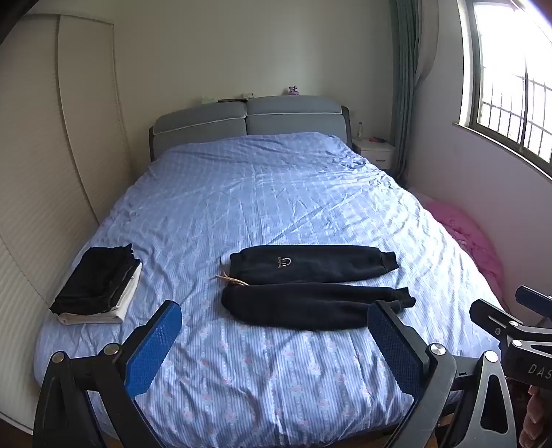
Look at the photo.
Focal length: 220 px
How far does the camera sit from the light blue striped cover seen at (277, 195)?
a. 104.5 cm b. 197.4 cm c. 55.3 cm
a
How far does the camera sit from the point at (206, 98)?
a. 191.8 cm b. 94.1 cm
a
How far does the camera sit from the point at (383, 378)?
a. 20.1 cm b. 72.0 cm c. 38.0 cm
c
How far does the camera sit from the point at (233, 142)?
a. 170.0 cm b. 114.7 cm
a
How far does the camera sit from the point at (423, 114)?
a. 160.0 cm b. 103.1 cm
a
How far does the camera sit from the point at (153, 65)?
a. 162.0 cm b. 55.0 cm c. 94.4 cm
a
